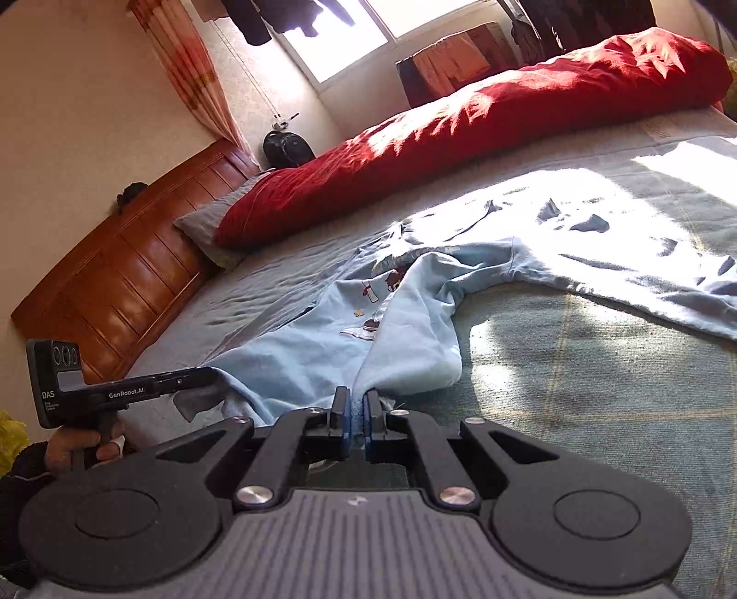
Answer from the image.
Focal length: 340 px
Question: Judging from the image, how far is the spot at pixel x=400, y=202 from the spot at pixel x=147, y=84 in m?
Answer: 1.80

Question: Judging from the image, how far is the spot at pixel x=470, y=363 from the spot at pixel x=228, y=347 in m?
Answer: 0.51

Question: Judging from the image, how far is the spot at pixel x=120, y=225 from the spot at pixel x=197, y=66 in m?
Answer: 1.03

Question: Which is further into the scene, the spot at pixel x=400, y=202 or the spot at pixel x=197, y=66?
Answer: spot at pixel x=197, y=66

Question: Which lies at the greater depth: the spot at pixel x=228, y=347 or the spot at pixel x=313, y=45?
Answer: spot at pixel x=313, y=45

